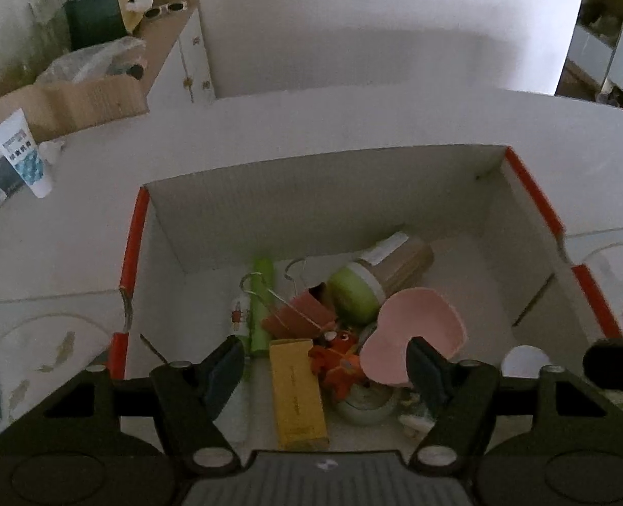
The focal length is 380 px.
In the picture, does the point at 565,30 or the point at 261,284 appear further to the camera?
the point at 565,30

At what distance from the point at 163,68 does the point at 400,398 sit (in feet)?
2.149

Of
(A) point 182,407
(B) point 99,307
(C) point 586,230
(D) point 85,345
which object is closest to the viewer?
(A) point 182,407

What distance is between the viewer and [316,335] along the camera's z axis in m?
0.258

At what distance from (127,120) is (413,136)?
41.3cm

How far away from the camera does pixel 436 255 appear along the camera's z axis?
327mm

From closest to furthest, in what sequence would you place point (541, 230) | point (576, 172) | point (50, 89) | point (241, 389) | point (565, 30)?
point (541, 230) < point (241, 389) < point (576, 172) < point (50, 89) < point (565, 30)

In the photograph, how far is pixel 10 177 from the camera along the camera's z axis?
417 millimetres

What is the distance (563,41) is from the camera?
3.337 feet

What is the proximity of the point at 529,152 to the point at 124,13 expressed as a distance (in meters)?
0.792

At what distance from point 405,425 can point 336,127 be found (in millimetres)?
353

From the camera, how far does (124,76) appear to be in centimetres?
46.8

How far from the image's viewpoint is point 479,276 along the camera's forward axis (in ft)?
1.018

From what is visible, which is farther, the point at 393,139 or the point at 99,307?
the point at 393,139

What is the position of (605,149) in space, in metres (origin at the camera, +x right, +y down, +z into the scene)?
(0.442, -0.159, 0.434)

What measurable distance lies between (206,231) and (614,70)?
287.9cm

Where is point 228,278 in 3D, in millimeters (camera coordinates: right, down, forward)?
(-71, 22, 322)

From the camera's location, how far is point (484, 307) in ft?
0.959

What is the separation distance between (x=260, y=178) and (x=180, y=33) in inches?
25.85

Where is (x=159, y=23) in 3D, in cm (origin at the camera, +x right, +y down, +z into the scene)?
(-36.6, -54.1, 73.3)

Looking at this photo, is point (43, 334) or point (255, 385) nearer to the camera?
point (255, 385)

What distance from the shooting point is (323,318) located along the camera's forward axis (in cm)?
25.6

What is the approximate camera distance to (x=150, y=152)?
17.68 inches
